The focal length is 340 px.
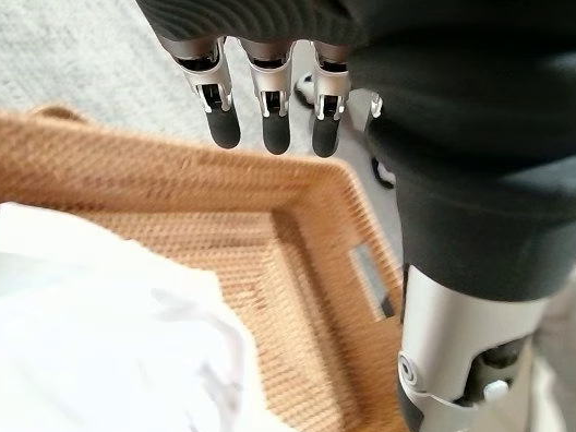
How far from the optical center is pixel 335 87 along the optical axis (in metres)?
0.138

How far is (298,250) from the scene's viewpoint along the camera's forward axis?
387mm

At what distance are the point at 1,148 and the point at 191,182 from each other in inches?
5.23

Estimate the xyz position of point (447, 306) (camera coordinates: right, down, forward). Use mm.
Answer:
(31, 18, 65)

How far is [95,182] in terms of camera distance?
0.271 metres

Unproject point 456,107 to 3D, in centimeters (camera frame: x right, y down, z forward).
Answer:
(2.4, -1.5, 4.7)

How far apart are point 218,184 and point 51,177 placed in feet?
0.431

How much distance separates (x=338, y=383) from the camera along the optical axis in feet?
1.075

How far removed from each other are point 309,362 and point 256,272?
0.104 metres

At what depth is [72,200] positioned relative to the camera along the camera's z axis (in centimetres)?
27.3

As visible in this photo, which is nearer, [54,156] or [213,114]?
[213,114]

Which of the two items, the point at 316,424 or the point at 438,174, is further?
the point at 316,424

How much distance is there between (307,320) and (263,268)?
2.78 inches

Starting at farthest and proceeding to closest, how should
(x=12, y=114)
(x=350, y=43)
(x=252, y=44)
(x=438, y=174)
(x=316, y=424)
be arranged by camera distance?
(x=316, y=424) > (x=12, y=114) > (x=252, y=44) > (x=350, y=43) > (x=438, y=174)

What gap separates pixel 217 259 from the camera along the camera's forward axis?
337 millimetres

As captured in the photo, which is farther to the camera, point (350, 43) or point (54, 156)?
point (54, 156)

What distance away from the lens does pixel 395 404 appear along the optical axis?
29.2 cm

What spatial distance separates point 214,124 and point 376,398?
0.930ft

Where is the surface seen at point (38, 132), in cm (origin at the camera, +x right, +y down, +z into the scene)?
(-16.6, -5.6, 22.8)

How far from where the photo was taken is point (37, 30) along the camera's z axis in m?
0.557

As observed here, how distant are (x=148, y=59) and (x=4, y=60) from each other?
237mm

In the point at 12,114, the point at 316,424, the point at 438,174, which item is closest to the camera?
the point at 438,174

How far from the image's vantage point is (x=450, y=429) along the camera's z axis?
8.7 cm
